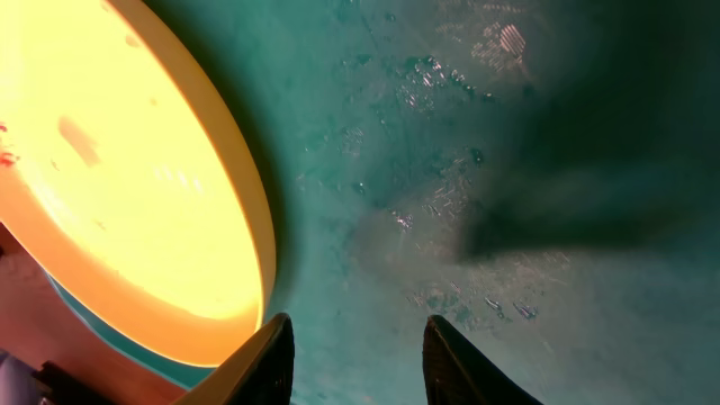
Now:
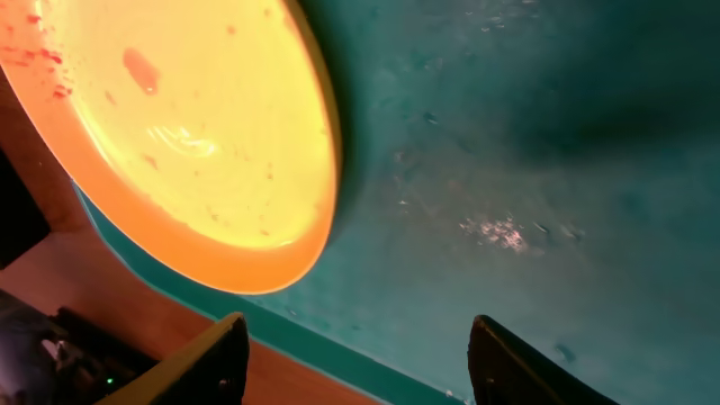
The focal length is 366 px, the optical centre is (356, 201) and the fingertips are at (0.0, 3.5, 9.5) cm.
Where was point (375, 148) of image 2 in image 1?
[309, 216]
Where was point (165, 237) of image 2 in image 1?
[121, 303]
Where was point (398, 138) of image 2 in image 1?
[330, 205]
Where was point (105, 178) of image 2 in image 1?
[58, 242]
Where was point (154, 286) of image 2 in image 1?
[120, 351]
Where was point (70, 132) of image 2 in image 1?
[20, 198]
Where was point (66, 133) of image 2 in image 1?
[17, 199]
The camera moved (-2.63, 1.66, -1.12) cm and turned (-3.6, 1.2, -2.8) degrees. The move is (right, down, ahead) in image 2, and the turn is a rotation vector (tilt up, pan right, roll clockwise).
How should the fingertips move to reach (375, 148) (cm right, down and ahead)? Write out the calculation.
Match in image 1: (309, 216)
Lens distortion: small
Without the rotation = (309, 216) rotated by (3.6, -1.2, 2.8) degrees = (301, 191)
Disparity in x = 301 − 375 = -74 px
Pixels from centre = 301 − 356 = -55 px
Depth = (focal length × move right − pixels from centre × move ahead) ÷ disparity = (366 × (-2.63) − (-55) × (-1.12)) ÷ (-74) = (-962.58 − 61.6) ÷ (-74) = -1024.18 ÷ (-74) = 13.8 cm
Right of the camera = (x − centre x) × depth ÷ focal length = (375 − 356) × 13.8 ÷ 366 = 0.7 cm
Down from the camera = (y − centre y) × depth ÷ focal length = (148 − 201) × 13.8 ÷ 366 = -2.0 cm
From the fingertips = (right, down, depth) − fingertips = (0.7, -2.0, 13.8) − (0.0, 3.5, 9.5) = (0.7, -5.5, 4.3) cm
Between the fingers? no
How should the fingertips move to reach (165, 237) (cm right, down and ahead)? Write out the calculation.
Match in image 1: (121, 303)
Lens distortion: small
Without the rotation = (121, 303) rotated by (3.6, -1.2, 2.8) degrees = (109, 268)
Disparity in x = 109 − 165 = -56 px
Pixels from centre = 109 − 356 = -247 px
Depth = (focal length × move right − pixels from centre × move ahead) ÷ disparity = (366 × (-2.63) − (-247) × (-1.12)) ÷ (-56) = (-962.58 − 276.64) ÷ (-56) = -1239.22 ÷ (-56) = 22.1 cm
Right of the camera = (x − centre x) × depth ÷ focal length = (165 − 356) × 22.1 ÷ 366 = -11.5 cm
Down from the camera = (y − centre y) × depth ÷ focal length = (237 − 201) × 22.1 ÷ 366 = 2.2 cm
From the fingertips = (right, down, depth) − fingertips = (-11.5, 2.2, 22.1) − (0.0, 3.5, 9.5) = (-11.5, -1.3, 12.6) cm
Between the fingers? no
